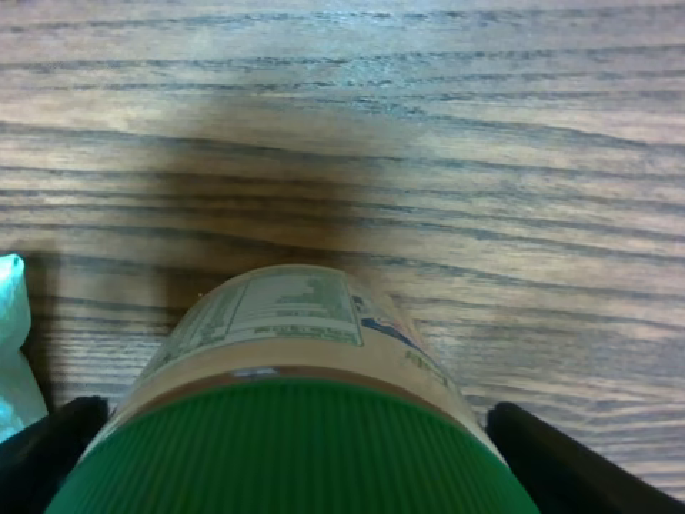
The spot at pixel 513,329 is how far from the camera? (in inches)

~4.7 in.

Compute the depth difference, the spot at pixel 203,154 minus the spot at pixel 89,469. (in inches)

~1.9 in.

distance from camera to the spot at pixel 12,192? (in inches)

~4.0 in.

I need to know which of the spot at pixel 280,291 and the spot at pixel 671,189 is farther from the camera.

The spot at pixel 671,189.

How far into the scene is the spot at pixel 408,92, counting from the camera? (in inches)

~4.2 in.

